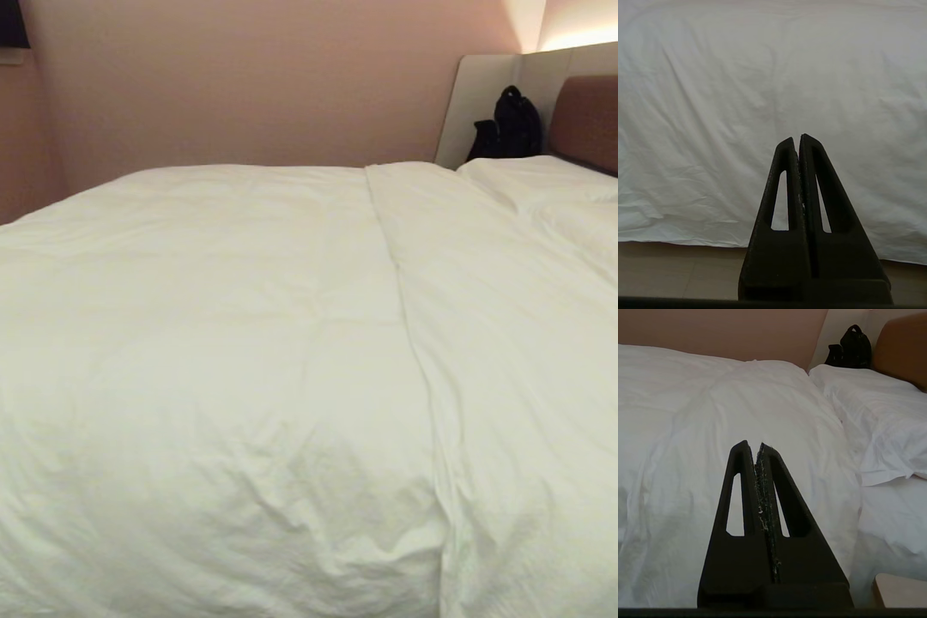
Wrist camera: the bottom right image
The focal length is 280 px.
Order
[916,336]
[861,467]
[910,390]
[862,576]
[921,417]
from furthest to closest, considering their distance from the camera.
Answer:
[916,336]
[910,390]
[921,417]
[861,467]
[862,576]

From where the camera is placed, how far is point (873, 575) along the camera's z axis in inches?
18.67

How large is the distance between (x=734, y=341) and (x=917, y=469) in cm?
239.2

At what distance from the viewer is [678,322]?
2480 mm

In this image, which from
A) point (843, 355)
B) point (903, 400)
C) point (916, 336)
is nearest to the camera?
point (903, 400)

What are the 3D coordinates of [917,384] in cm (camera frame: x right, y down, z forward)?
(66.8, -37.1, 138.1)

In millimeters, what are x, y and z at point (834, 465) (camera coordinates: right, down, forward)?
(99, 2, 471)

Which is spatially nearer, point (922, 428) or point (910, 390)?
point (922, 428)

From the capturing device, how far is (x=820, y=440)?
544mm

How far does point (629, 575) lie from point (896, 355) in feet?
5.602

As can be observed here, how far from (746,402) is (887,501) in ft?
1.209

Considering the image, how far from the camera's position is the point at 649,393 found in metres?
0.786

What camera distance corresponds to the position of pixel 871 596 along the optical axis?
19.15 inches

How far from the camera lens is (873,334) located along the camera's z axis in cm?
218.0

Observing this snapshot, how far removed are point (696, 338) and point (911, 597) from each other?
269.2 centimetres

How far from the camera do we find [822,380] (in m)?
1.459

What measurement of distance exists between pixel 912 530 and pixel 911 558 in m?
0.045

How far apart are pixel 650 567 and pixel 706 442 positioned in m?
0.229

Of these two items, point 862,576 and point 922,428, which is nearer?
point 862,576

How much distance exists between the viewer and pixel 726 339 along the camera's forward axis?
2558 millimetres

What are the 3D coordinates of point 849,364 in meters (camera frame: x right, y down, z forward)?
(0.543, -0.711, 2.073)

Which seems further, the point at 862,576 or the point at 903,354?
the point at 903,354

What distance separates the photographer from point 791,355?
8.630ft
